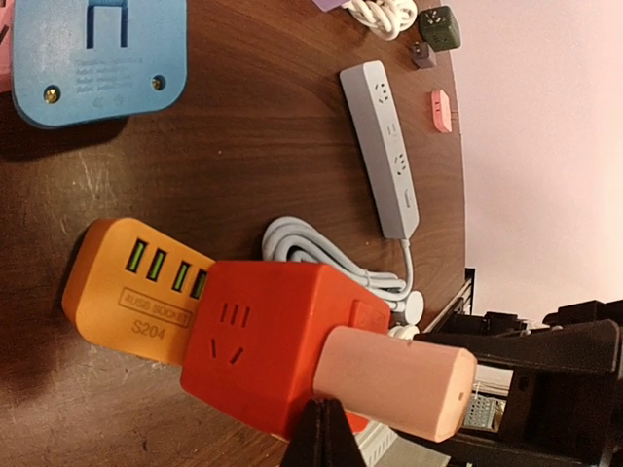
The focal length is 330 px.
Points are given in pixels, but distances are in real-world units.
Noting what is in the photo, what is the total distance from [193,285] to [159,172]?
0.199 feet

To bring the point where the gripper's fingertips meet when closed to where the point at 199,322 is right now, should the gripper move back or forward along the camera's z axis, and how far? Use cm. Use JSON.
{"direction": "forward", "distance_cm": 2.5}

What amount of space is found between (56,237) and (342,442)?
0.130 m

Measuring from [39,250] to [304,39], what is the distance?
22.9 cm

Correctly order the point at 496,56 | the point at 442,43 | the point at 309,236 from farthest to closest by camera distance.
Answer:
the point at 496,56, the point at 442,43, the point at 309,236

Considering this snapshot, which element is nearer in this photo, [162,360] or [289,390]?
[289,390]

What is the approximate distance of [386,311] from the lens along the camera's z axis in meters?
0.132

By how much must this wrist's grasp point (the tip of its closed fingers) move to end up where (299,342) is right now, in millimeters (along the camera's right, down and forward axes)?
(-7, -23, 1)

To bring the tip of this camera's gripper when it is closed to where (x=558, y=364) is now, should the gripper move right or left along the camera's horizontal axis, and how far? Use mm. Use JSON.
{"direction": "right", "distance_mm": 80}

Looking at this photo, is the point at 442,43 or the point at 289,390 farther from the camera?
the point at 442,43

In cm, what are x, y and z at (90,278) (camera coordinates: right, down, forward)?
(-8.0, 1.3, 9.4)

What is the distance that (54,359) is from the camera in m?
0.103

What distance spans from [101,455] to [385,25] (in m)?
0.395

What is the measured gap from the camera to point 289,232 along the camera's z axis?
8.10 inches

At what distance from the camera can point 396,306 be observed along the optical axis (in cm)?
30.5

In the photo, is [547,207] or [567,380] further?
[547,207]

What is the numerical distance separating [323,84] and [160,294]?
208mm

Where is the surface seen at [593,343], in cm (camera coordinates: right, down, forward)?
(9.5, 3.5, 8.3)

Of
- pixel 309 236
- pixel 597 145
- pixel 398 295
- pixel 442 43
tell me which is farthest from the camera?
pixel 597 145

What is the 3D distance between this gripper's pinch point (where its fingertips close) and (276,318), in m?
0.033

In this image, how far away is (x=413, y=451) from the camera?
463 mm

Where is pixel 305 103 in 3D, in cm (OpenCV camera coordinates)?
(-1.1, -10.3, 22.9)

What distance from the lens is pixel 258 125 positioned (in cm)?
19.5

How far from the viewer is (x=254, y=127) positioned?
19.2 centimetres

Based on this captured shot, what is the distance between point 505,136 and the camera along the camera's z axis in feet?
1.995

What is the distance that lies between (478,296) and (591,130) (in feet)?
1.531

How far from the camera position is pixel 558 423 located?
0.333 feet
